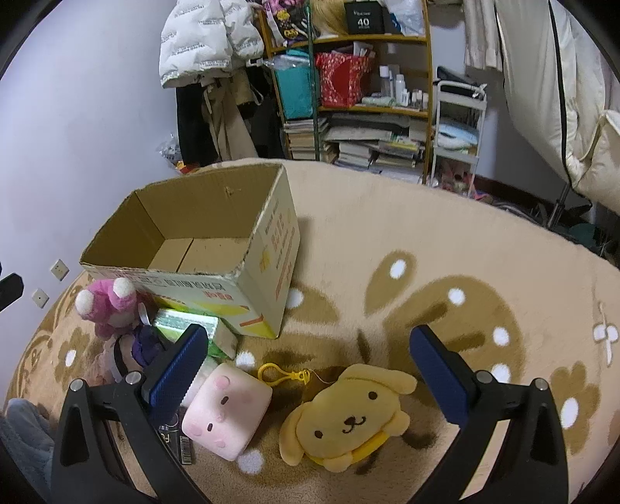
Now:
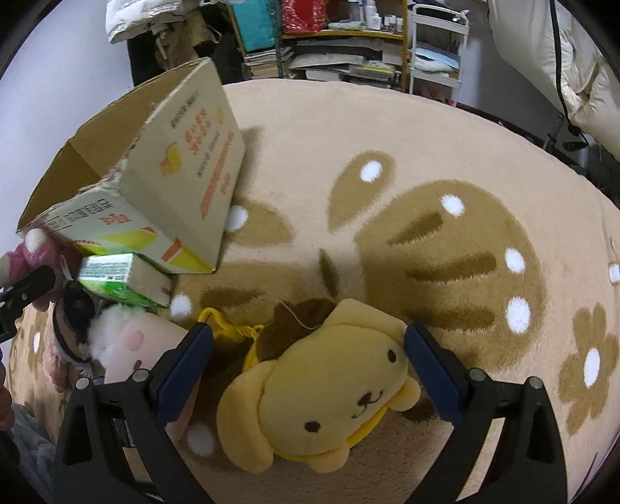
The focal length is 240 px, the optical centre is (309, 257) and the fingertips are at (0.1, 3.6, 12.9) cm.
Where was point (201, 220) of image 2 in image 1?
[275, 301]
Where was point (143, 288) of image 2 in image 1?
[221, 344]
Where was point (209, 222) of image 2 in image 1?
[278, 302]
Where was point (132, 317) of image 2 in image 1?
[215, 366]
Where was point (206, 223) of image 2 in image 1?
[277, 302]
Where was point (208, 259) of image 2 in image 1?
[275, 329]
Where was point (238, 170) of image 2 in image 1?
[295, 258]
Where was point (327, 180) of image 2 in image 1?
[365, 275]
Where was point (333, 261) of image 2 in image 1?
[366, 338]
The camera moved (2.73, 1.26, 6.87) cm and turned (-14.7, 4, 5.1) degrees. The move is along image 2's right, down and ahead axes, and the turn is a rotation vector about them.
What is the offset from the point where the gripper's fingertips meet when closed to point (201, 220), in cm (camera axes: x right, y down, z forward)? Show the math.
Match in image 1: (275, 301)
Lens distortion: too large to triangulate
Estimated depth ≈ 14.8 cm
Right of the camera ≈ -7.2 cm
Down from the camera ≈ -2.5 cm
From the fingertips = (right, down, depth) − fingertips = (-7.2, -2.5, 14.8) − (0.1, 3.6, 12.9) = (-7.3, -6.1, 1.9) cm
Between the fingers? no
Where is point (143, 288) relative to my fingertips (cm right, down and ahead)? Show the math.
Match in image 1: (221, 344)
Lens distortion: too large to triangulate
Estimated depth ≈ 13.9 cm
Right of the camera ≈ -11.7 cm
Down from the camera ≈ 2.2 cm
From the fingertips = (right, down, depth) − fingertips = (-11.7, 2.2, 13.9) − (0.1, 3.6, 12.9) = (-11.8, -1.4, 1.0) cm
Between the fingers? no
